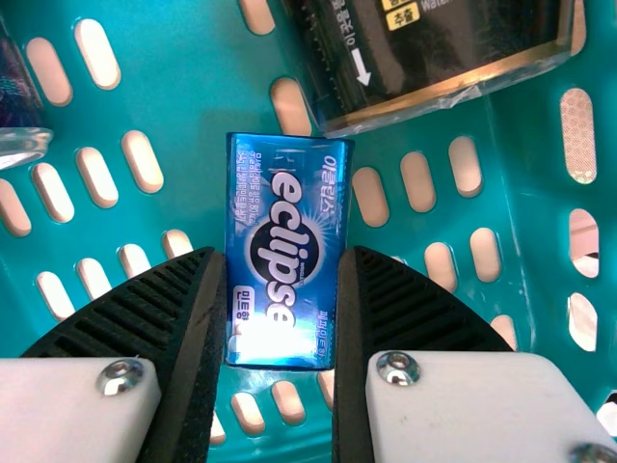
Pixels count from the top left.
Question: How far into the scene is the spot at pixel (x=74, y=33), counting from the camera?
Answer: 0.125 metres

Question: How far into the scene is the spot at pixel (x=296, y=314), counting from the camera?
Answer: 0.122 metres

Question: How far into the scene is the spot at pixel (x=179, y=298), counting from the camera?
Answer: 0.098 metres

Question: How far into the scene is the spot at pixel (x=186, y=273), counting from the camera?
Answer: 0.110 metres

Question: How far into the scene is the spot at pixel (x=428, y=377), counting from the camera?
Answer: 0.065 metres

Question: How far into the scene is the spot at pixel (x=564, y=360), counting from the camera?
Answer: 0.139 metres

